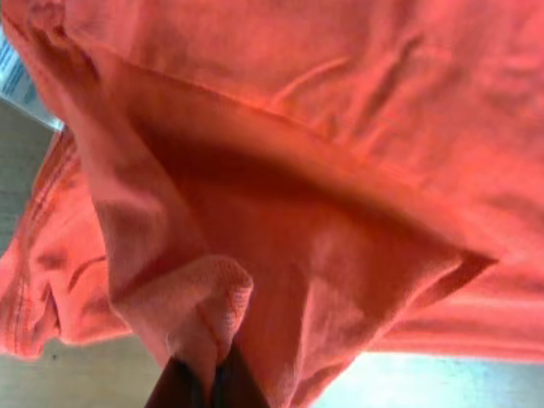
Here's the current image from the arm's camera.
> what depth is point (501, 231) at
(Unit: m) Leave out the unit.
0.217
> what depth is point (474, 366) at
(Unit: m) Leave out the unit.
0.293
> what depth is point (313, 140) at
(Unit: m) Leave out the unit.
0.183
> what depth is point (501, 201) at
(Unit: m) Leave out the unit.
0.212
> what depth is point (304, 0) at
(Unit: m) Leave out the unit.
0.160
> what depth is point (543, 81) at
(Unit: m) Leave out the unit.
0.194
